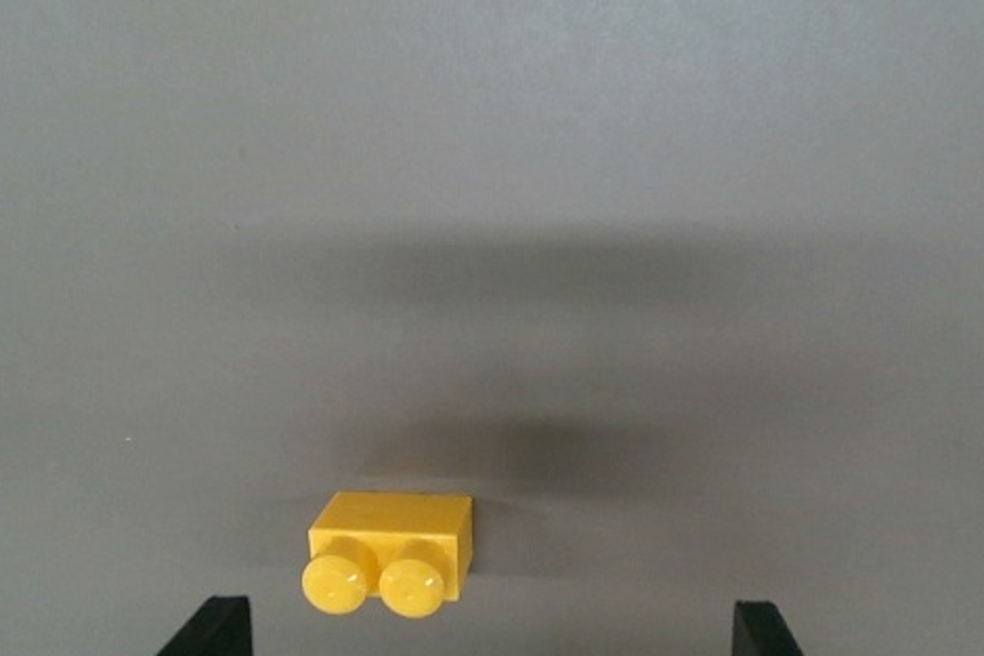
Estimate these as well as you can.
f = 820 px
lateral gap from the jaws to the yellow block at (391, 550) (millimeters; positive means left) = +54
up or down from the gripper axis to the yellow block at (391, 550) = down
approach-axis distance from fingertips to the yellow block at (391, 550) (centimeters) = 16
